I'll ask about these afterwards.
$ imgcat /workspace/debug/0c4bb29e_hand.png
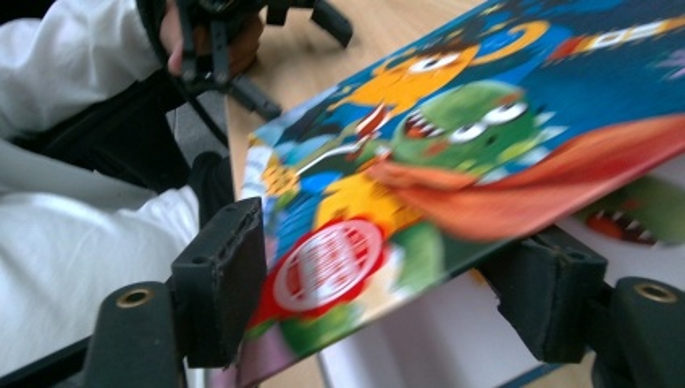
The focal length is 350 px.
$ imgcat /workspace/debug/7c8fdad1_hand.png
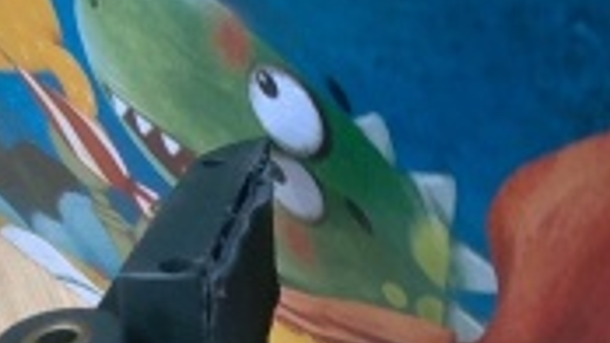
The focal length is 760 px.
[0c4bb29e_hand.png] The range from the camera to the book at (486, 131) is 11.4 cm.
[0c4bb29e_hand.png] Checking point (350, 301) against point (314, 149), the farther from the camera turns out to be point (314, 149).
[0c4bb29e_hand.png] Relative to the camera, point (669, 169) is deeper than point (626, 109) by 6.6 cm.
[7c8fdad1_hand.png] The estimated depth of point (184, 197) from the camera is 8.6 cm.
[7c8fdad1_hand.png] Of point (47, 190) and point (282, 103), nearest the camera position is point (282, 103).
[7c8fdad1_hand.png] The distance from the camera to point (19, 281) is 22.7 cm.
